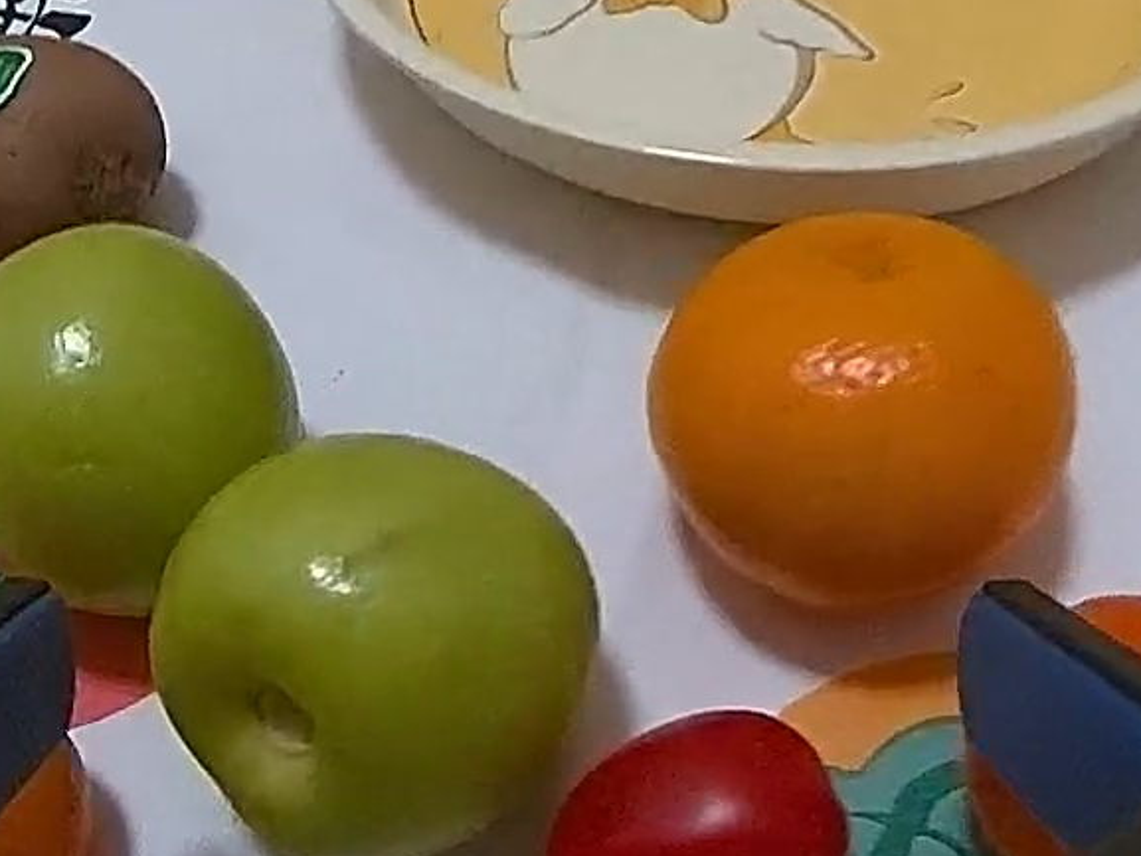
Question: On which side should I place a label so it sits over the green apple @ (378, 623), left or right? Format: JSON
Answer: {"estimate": "left"}

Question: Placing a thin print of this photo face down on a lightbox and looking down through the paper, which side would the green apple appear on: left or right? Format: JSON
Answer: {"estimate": "right"}

